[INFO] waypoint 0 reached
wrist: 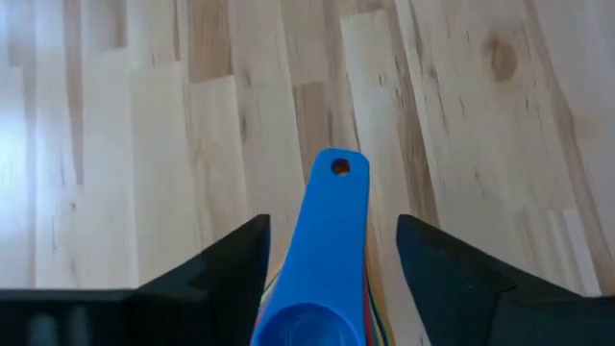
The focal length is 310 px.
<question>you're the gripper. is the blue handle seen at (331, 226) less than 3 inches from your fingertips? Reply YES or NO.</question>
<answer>YES.</answer>
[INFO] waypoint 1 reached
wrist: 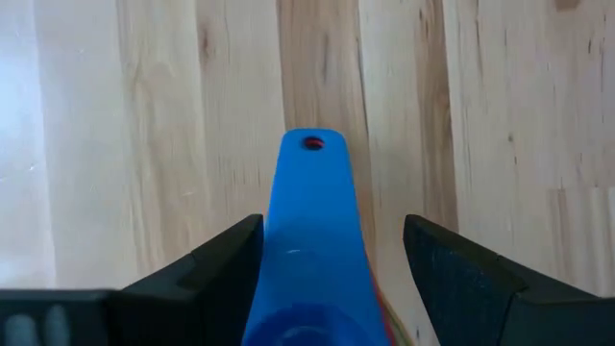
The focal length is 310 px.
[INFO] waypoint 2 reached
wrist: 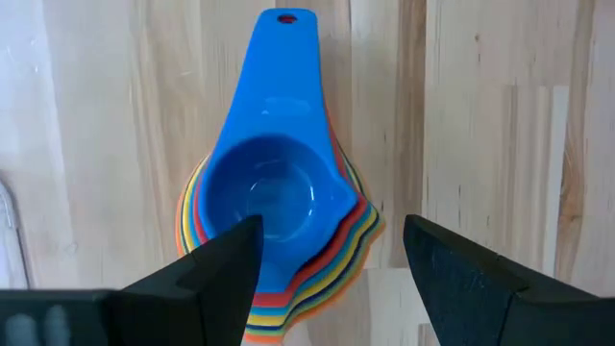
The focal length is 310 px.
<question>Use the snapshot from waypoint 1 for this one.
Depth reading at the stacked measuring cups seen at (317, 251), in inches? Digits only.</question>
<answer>3.9</answer>
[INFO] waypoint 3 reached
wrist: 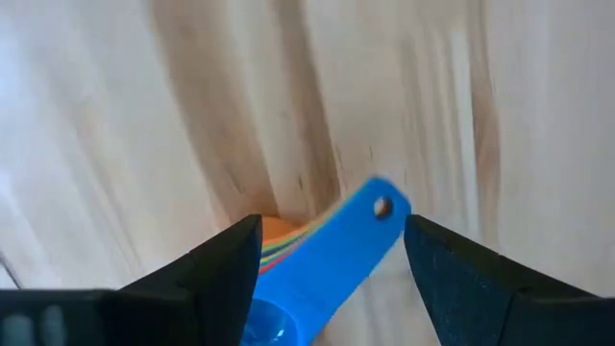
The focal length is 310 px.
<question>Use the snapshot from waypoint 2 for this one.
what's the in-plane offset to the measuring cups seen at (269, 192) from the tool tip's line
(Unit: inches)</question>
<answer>left: 1.0 and up: 0.3</answer>
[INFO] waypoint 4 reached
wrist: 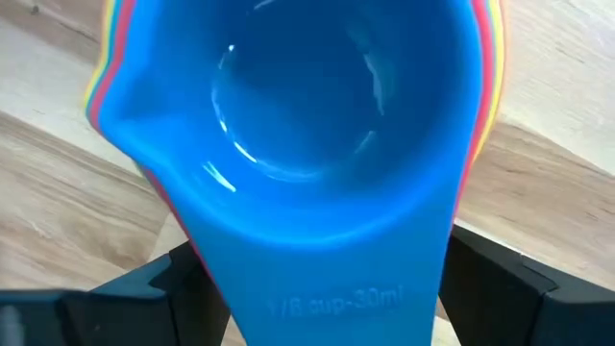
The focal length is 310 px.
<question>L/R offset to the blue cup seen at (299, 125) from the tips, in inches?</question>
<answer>left: 0.5</answer>
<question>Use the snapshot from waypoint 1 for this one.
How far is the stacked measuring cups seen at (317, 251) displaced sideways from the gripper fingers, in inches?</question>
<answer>left: 0.3</answer>
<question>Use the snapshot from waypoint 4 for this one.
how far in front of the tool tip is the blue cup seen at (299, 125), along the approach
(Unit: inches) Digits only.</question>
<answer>0.5</answer>
